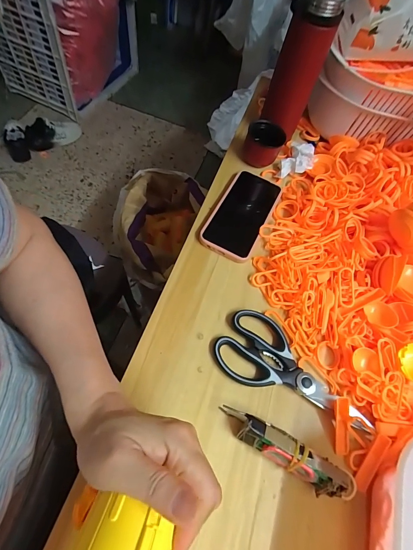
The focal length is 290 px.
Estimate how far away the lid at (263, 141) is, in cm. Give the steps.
Edges: (271, 122), (256, 167)
True size ≈ 8.2 cm
Apparent size = √((271 - 256)² + (167 - 122)²) = 47 px
Depth = focal length × true size / apparent size = 290 × 8.2 / 47 = 50.6 cm
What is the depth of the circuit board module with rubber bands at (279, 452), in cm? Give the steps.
Edges: (218, 407), (352, 498)
True size ≈ 16.3 cm
Apparent size = √((352 - 218)² + (498 - 407)²) = 162 px
Depth = focal length × true size / apparent size = 290 × 16.3 / 162 = 29.2 cm
